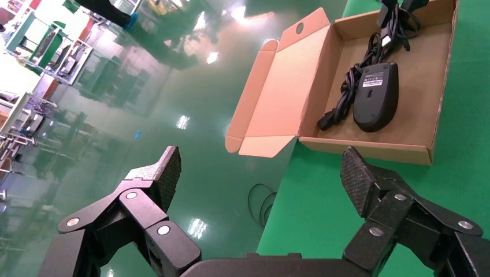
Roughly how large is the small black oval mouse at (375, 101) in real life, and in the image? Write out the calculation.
Physical size: about 10.0 cm
Endpoints: (375, 64), (375, 130)
Size in the image = 130 - 64 = 66 px
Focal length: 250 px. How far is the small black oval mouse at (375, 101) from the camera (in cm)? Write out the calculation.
Depth = focal length * physical size / size in the image = 250 * 10.0 / 66 = 37.9 cm
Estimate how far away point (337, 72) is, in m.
0.474
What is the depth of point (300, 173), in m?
0.447
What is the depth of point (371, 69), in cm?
38.2
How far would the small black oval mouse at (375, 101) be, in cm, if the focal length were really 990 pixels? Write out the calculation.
Depth = focal length * physical size / size in the image = 990 * 10.0 / 66 = 150.0 cm
